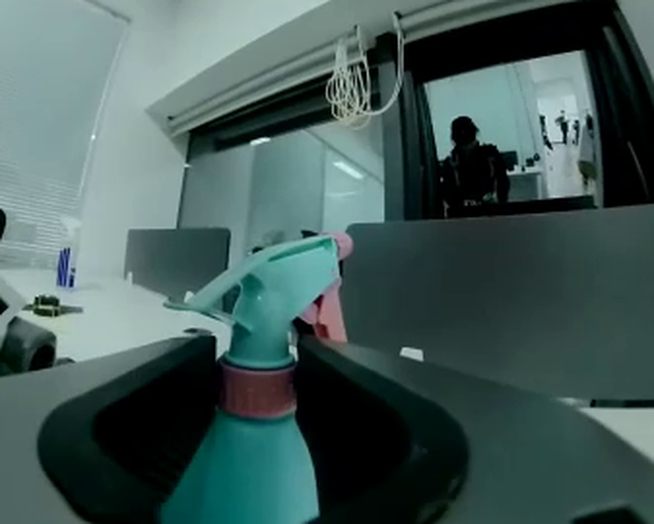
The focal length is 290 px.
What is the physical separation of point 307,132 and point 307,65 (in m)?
0.349

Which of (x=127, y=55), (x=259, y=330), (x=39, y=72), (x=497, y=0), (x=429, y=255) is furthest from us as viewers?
(x=127, y=55)

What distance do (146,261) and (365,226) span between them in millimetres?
926

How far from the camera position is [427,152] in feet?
3.184

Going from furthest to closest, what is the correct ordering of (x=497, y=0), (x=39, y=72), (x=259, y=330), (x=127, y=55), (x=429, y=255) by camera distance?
(x=127, y=55)
(x=39, y=72)
(x=497, y=0)
(x=429, y=255)
(x=259, y=330)

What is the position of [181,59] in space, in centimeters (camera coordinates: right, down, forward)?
(-75.0, -108.1, 120.1)

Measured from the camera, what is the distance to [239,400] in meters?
0.103

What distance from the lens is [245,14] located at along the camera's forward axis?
0.949m

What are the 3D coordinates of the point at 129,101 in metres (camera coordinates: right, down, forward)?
(-1.128, -0.906, 1.277)

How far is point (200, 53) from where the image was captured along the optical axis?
1.100 m

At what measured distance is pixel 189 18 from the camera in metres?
1.243

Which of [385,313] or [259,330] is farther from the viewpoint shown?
[385,313]

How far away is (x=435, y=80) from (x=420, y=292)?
960mm

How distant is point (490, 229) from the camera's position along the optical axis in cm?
40.8

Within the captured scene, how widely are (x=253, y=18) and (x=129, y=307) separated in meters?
1.194

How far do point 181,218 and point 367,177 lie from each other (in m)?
1.229

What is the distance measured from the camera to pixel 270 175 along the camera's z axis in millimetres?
1410

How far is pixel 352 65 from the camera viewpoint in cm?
89.3

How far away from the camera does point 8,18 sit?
590 mm

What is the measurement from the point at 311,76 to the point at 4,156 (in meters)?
1.502

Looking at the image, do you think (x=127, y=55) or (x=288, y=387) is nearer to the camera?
(x=288, y=387)

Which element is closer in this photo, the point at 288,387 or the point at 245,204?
the point at 288,387

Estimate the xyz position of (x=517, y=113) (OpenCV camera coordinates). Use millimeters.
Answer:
(699, -479, 914)
